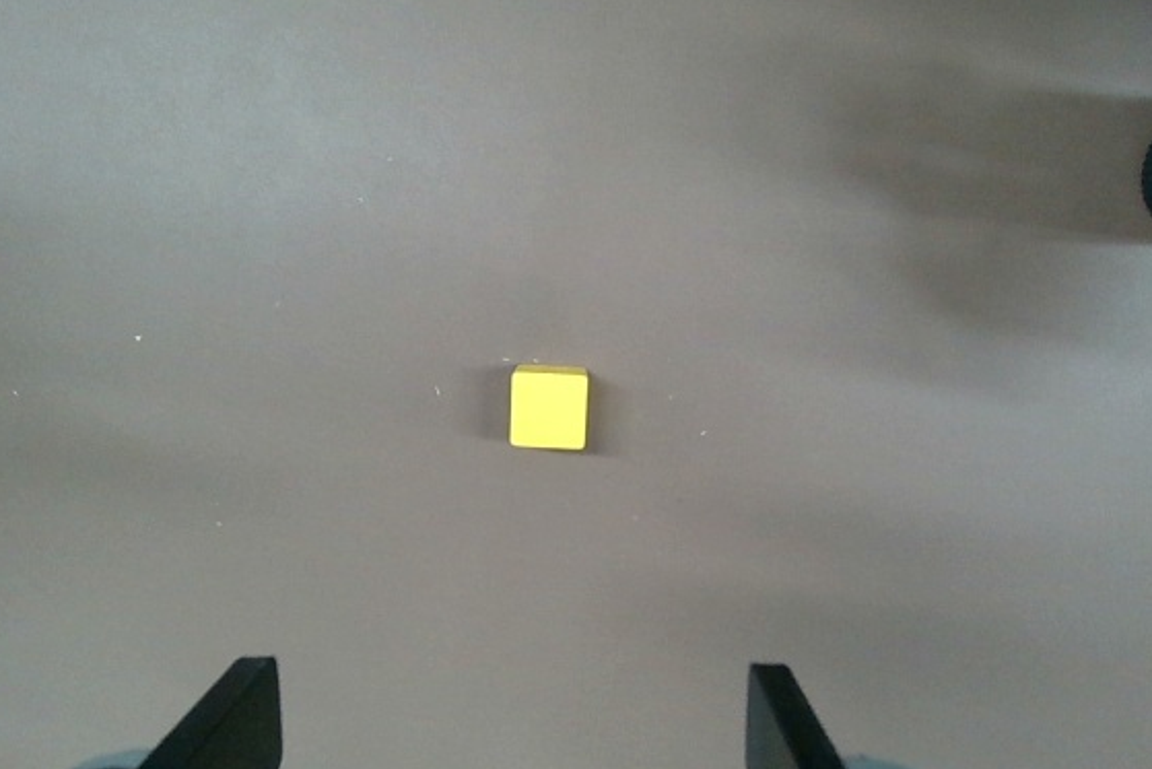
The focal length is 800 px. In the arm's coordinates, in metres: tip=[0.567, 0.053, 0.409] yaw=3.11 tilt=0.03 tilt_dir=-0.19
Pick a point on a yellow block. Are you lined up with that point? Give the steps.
Yellow block: at (549, 394)
Spot straight below the gripper: (567, 421)
Offset right in the image ≈ -0.012 m
Offset up in the image ≈ 0.018 m
Image right, in the arm's axes = (cos(yaw), sin(yaw)) = (cos(3.11), sin(3.11)) = (-1.000, 0.032)
Image up, in the arm's axes = (-sin(yaw), cos(yaw)) = (-0.032, -1.000)
Move = offset right * image right + offset up * image up = -0.012 * (-1.000, 0.032) + 0.018 * (-0.032, -1.000) = (0.011, -0.018) m
Target = tip + move = (0.567, 0.053) + (0.011, -0.018) = (0.578, 0.035) m
Length of the move = sqrt(0.011^2 + (-0.018)^2) = 0.021 m
Lined up (within 0.02 m)? 0.021 >= 0.02, so no
